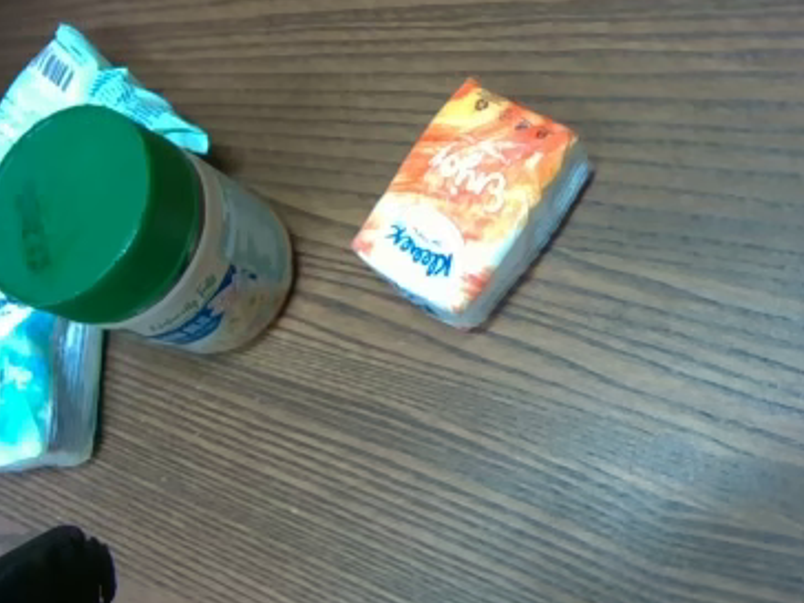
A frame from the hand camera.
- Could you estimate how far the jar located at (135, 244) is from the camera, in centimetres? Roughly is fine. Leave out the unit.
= 21
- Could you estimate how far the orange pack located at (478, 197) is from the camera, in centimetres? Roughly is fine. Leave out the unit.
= 24
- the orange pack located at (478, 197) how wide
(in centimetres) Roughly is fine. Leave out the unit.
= 6
